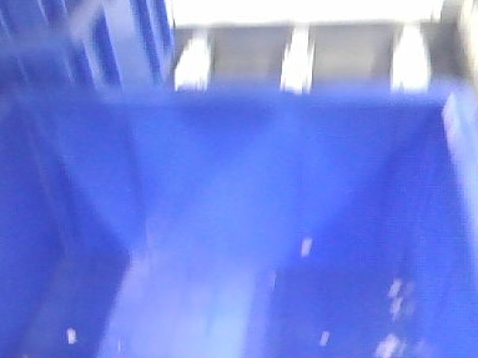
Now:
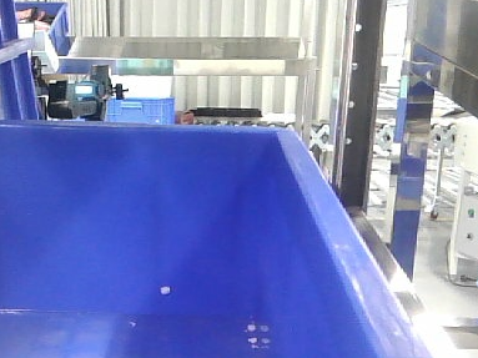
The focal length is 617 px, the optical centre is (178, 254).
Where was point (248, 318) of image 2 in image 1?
[393, 276]
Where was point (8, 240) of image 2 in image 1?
[152, 200]
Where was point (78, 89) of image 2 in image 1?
out of view
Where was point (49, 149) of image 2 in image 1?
[190, 119]
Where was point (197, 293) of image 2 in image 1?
[340, 251]
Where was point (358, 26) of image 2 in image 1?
out of view
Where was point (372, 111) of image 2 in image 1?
out of view
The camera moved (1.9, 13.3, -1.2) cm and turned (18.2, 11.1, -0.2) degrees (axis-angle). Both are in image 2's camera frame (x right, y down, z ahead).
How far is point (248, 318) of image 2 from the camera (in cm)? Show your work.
In image 1: (393, 276)
Lens distortion: small
Without the rotation = (393, 276) rotated by (-18.2, -11.1, 0.2) degrees = (274, 477)
Shift in y = 477 − 318 = 159 px
Pixels from centre = 477 − 254 = 223 px
Depth = (focal length × move down − pixels from centre × move ahead) ÷ shift = (617 × 13.3 − 223 × (-1.2)) ÷ 159 = (8206.1 − (-267.6)) ÷ 159 = 8473.7 ÷ 159 = 53.3 cm
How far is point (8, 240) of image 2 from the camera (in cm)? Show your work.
In image 1: (152, 200)
Lens distortion: small
Without the rotation = (152, 200) rotated by (-18.2, -11.1, 0.2) degrees = (26, 400)
Shift in y = 400 − 240 = 160 px
Pixels from centre = 400 − 254 = 146 px
Depth = (focal length × move down − pixels from centre × move ahead) ÷ shift = (617 × 13.3 − 146 × (-1.2)) ÷ 160 = (8206.1 − (-175.2)) ÷ 160 = 8381.3 ÷ 160 = 52.4 cm
